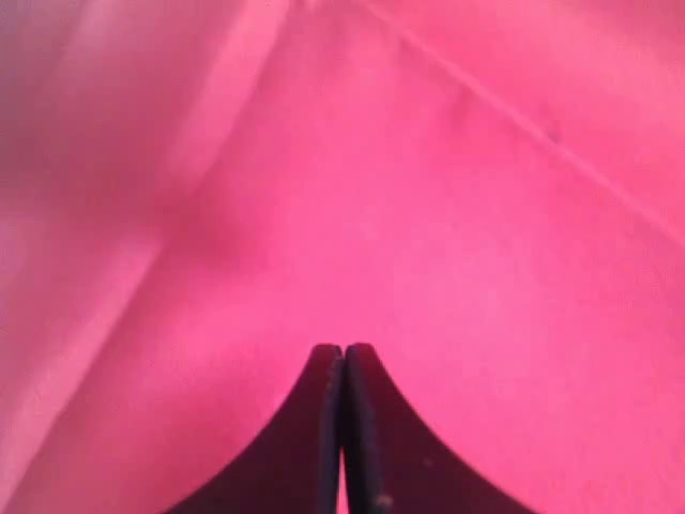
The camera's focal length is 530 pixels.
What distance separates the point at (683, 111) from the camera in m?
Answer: About 0.131 metres
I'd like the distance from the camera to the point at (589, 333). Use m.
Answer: About 0.143 metres
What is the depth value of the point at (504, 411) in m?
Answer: About 0.150 metres
